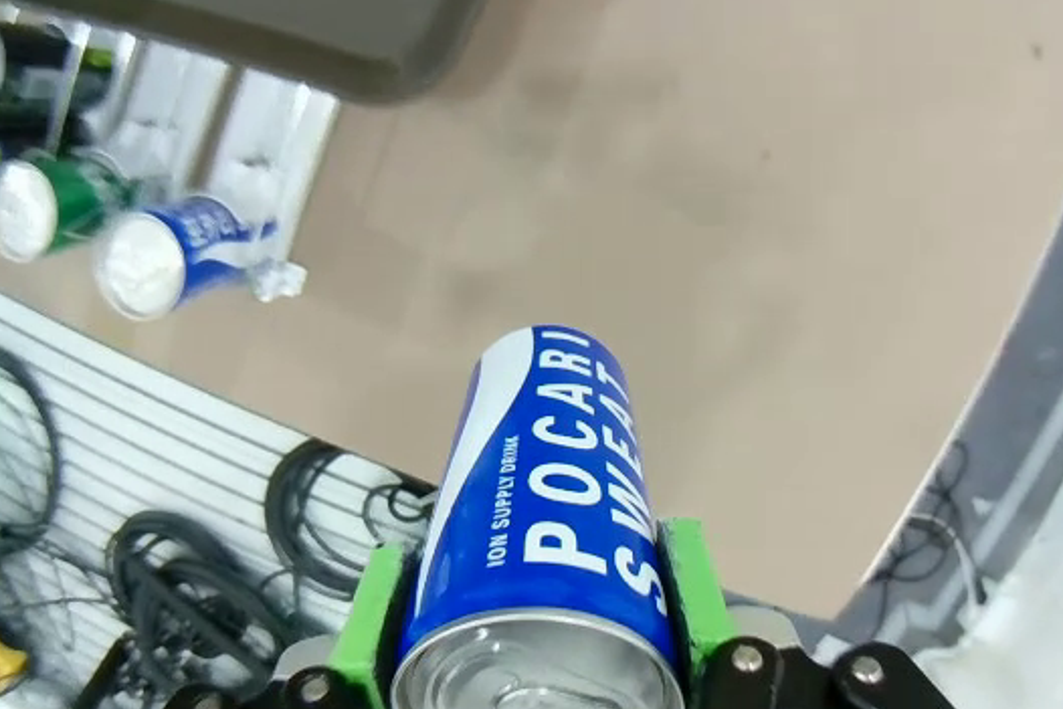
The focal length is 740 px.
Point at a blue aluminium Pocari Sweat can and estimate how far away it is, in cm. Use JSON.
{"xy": [536, 679], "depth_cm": 10.8}
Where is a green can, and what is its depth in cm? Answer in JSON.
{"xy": [51, 203], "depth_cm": 28.5}
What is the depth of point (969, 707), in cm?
142.5
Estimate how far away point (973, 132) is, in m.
0.437
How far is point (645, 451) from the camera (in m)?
0.495
